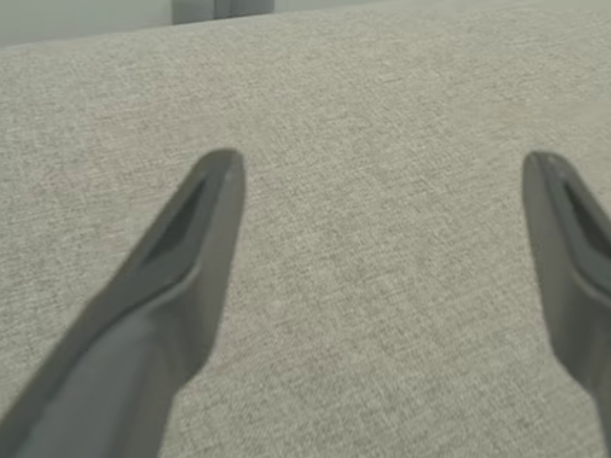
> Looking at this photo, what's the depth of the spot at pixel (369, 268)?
21.4 cm.
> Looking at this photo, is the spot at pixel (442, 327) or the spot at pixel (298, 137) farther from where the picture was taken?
The spot at pixel (298, 137).
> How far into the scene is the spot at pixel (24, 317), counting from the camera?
19.4 cm.
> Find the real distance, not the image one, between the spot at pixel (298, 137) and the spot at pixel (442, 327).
9.7 cm.
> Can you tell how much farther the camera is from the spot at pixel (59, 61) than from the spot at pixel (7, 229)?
8.7 cm.
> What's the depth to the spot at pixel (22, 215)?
22.2 cm.
